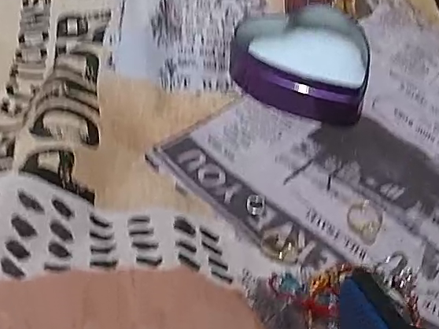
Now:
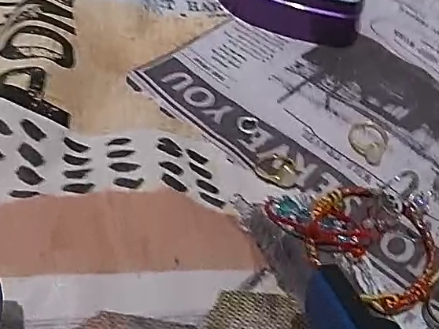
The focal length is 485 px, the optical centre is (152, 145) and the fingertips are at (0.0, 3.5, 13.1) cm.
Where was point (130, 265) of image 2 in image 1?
out of view
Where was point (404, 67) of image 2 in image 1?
[402, 146]
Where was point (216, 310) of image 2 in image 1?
out of view
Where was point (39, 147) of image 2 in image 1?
[68, 224]
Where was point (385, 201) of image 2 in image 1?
[377, 277]
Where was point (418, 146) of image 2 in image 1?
[410, 224]
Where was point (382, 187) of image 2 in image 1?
[374, 265]
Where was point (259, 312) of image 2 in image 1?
out of view
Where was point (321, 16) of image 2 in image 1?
[325, 101]
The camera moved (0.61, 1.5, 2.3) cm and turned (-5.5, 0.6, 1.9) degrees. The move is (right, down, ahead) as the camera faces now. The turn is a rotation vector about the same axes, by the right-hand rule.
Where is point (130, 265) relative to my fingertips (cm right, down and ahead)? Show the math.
Same point in image 1: out of view, so can't triangulate
Estimated depth: about 14.4 cm
Right of the camera = (x - centre x) * depth / focal length = (130 - 152) * 14.4 / 485 = -0.7 cm
Down from the camera = (y - centre y) * depth / focal length = (265 - 145) * 14.4 / 485 = 3.6 cm
From the fingertips = (right, down, depth) - fingertips = (-0.7, 3.6, 14.4) - (0.0, 3.5, 13.1) = (-0.7, 0.1, 1.3) cm
Between the fingers? maybe
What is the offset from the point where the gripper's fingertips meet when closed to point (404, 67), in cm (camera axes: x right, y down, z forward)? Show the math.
Same point in image 1: (402, 146)
Lens distortion: too large to triangulate
Estimated depth: about 26.0 cm
Right of the camera: about 15.1 cm
Down from the camera: about -4.7 cm
From the fingertips = (right, down, depth) - fingertips = (15.1, -4.7, 26.0) - (0.0, 3.5, 13.1) = (15.1, -8.2, 12.9) cm
Between the fingers? no
